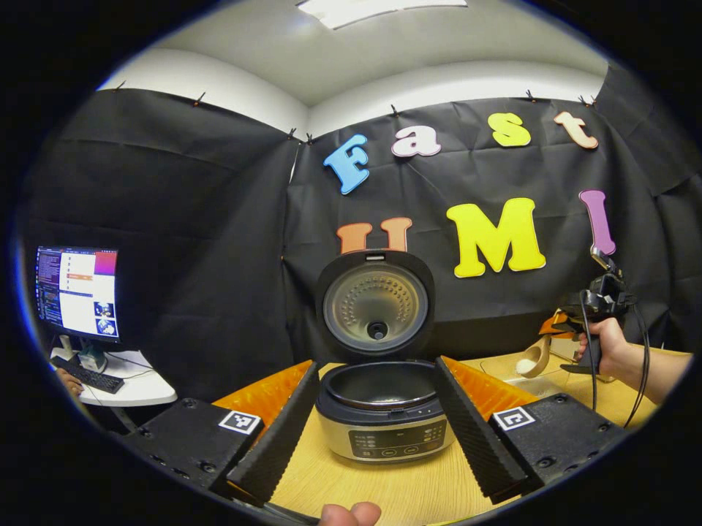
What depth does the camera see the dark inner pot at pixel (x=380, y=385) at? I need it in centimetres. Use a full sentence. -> The range from the camera to the dark inner pot at pixel (x=380, y=385) is 36.0 centimetres.
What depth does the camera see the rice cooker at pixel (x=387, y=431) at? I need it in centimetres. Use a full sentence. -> The range from the camera to the rice cooker at pixel (x=387, y=431) is 19.3 centimetres.
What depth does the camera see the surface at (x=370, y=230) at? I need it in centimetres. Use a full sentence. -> The range from the camera to the surface at (x=370, y=230) is 92.5 centimetres.
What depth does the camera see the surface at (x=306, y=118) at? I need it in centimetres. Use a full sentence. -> The range from the camera to the surface at (x=306, y=118) is 164.7 centimetres.
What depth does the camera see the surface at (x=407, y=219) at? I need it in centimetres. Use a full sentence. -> The range from the camera to the surface at (x=407, y=219) is 85.3 centimetres.
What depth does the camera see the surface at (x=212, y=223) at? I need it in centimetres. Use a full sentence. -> The range from the camera to the surface at (x=212, y=223) is 81.3 centimetres.
